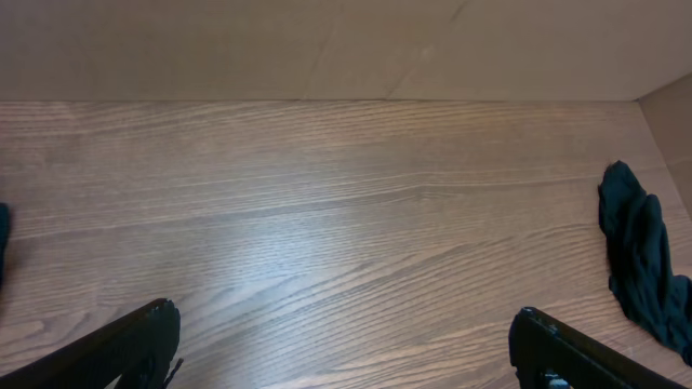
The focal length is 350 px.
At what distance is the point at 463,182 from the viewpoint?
23.16 inches

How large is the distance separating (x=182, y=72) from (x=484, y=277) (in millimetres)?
510

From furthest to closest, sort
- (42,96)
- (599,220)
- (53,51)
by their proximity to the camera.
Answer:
(599,220) > (42,96) > (53,51)

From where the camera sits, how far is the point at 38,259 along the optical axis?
0.371m

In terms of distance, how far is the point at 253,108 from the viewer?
505 millimetres

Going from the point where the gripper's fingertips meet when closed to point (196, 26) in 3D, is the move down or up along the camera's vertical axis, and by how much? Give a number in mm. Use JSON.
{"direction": "up", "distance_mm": 200}

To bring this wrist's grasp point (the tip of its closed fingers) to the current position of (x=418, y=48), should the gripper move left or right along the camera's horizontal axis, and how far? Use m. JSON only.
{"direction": "right", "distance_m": 0.094}

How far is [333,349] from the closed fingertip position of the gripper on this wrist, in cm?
38.3

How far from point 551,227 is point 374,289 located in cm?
36.4

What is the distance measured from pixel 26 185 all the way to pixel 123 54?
0.187 m

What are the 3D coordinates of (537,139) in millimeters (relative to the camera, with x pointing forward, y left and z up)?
(678, -370, 108)

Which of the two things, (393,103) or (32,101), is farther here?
(393,103)

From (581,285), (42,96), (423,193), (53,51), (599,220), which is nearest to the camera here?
(53,51)

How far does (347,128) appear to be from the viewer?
21.50 inches

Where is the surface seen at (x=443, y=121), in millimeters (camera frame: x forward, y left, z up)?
(613, -168, 129)

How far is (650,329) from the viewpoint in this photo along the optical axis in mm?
605

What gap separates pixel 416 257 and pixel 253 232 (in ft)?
0.777

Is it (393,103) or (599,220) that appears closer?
(393,103)

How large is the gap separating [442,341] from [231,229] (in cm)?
32.8

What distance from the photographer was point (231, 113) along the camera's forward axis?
49.1cm

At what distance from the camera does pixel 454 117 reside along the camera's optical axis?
625 mm

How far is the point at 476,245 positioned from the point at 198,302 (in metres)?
0.410

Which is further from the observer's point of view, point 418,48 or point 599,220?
point 599,220

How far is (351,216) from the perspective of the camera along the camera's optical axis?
1.656 feet

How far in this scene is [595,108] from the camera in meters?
0.768

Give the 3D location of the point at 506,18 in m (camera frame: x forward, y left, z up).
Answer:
(0.427, -0.195, 0.216)

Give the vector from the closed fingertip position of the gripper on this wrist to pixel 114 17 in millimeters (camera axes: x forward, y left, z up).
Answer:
(218, 209, 194)
